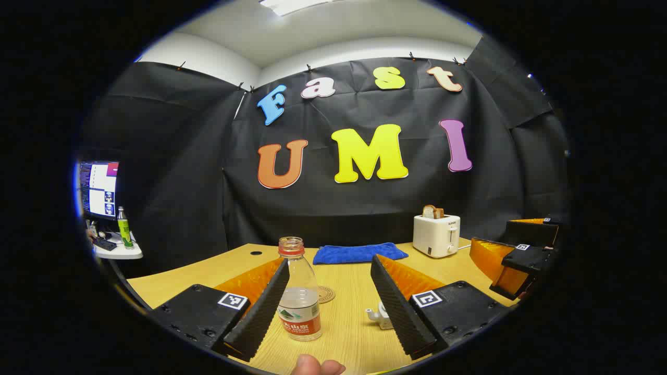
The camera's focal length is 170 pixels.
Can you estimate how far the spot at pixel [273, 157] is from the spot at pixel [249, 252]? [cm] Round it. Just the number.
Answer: 54
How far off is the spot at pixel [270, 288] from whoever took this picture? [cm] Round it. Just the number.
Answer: 9
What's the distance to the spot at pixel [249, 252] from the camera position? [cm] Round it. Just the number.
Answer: 61
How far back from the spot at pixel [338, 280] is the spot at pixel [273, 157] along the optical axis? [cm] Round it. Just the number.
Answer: 41
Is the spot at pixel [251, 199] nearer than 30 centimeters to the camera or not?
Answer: Nope
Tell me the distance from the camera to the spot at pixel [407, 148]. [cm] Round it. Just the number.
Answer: 67
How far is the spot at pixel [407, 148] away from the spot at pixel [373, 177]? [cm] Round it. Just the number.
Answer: 23
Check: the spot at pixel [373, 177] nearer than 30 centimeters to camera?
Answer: Nope
